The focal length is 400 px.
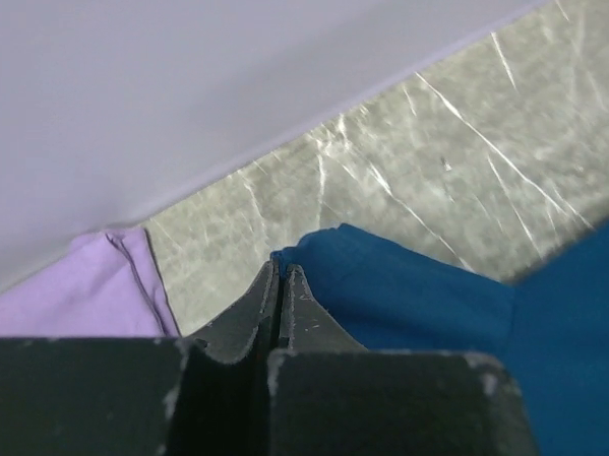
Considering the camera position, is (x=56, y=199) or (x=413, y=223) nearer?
(x=56, y=199)

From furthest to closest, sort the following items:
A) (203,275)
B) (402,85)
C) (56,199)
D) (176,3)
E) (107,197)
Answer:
(402,85) → (203,275) → (107,197) → (56,199) → (176,3)

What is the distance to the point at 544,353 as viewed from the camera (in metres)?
0.308

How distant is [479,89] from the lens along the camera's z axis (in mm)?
375

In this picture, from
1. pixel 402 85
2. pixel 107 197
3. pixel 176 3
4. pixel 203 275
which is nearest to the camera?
pixel 176 3

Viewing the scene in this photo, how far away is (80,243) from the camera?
31.4cm

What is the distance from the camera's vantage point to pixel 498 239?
33.7 cm

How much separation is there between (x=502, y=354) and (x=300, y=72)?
10.43 inches

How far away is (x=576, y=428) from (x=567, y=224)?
160mm

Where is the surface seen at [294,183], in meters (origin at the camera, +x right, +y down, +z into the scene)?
(-0.009, -0.039, 0.350)

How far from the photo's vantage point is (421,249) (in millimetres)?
335

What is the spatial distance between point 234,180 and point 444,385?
332mm

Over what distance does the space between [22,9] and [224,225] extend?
0.209 meters

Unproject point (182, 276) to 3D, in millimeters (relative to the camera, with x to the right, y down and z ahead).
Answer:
(-101, 40, 328)

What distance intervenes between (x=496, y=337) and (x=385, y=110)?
21.7cm

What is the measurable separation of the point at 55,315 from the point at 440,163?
13.37 inches

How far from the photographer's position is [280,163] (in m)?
0.355

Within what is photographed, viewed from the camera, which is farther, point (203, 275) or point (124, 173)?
point (203, 275)

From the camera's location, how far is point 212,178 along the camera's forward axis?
353 mm

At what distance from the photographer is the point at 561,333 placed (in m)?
0.312

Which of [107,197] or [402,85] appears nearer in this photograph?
[107,197]

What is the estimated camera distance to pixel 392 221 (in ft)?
1.118

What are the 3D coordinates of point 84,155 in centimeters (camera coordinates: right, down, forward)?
(-13.7, -4.5, 24.6)
